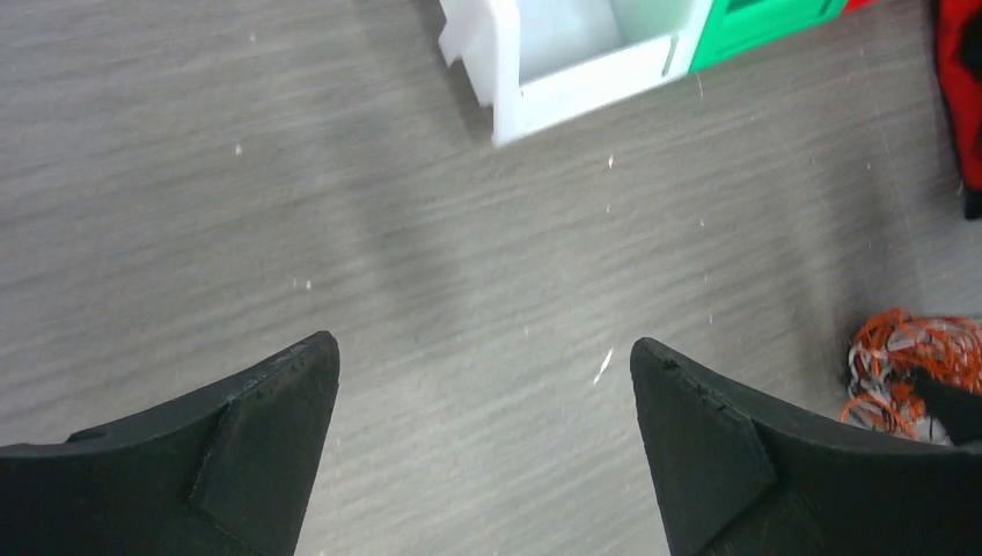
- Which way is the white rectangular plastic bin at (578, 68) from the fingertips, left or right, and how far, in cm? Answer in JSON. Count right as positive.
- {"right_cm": 4.5}
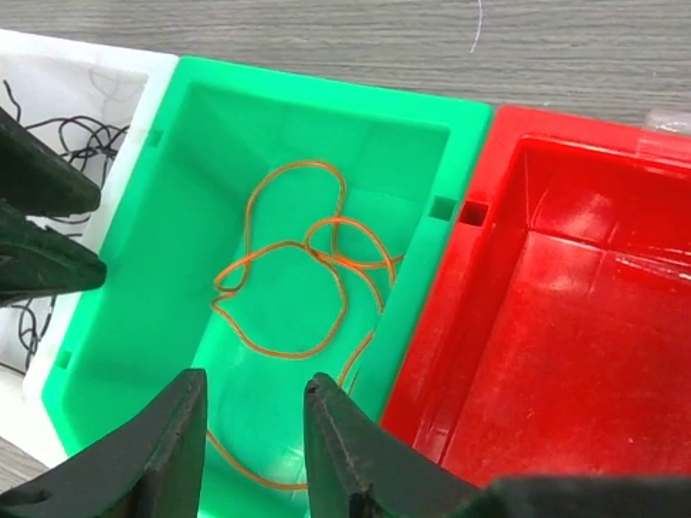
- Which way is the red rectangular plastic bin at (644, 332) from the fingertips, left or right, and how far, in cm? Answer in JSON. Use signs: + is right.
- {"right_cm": 14.0}
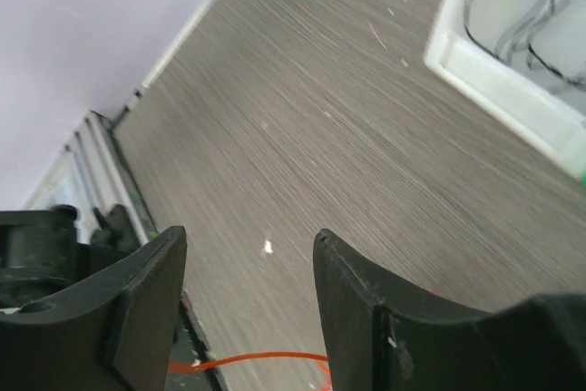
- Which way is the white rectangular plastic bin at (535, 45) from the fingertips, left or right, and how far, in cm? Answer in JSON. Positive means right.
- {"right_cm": 18.6}
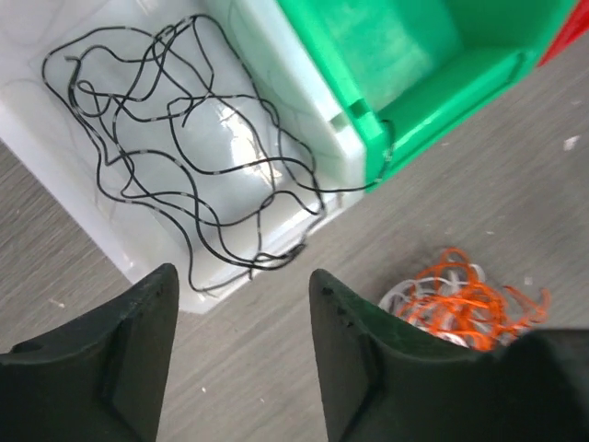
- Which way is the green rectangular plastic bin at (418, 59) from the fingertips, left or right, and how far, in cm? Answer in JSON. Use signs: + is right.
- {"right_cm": 10.8}
